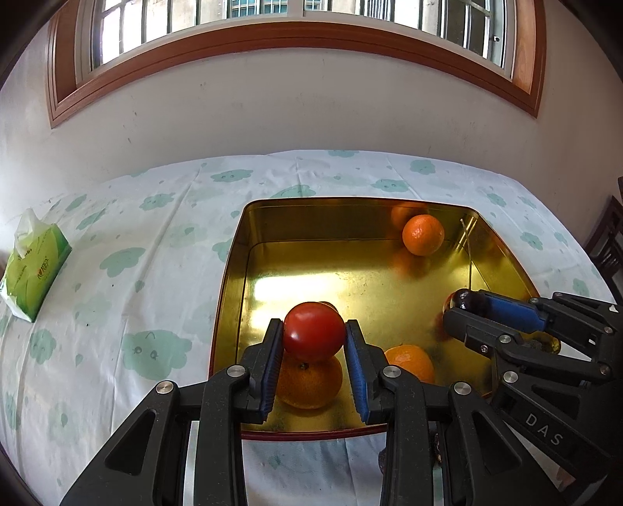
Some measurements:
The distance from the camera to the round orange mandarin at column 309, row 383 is 0.112 metres.
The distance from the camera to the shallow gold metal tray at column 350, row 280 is 0.202 metres.
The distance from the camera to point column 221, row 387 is 0.065 metres.
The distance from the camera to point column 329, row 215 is 0.214 metres.
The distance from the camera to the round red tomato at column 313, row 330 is 0.101 metres.
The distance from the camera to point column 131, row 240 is 0.233 metres.
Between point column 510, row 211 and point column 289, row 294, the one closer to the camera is point column 289, row 294.
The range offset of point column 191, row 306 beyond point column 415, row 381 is 0.109 metres.
